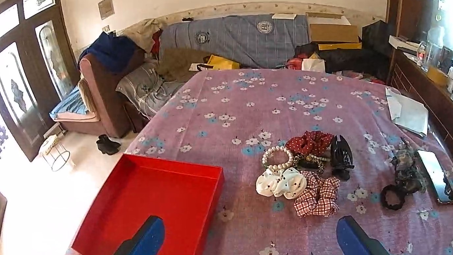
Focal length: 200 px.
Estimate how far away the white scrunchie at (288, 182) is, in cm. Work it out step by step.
Physical size ≈ 7.9 cm
Edges: (257, 179), (306, 185)
Apparent size = √((306 − 257)² + (185 − 179)²) = 49 px
Distance = focal length × physical size / apparent size = 200 × 7.9 / 49 = 32.2 cm
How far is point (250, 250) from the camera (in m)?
0.28
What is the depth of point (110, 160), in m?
1.56
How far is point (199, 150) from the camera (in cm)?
43.7
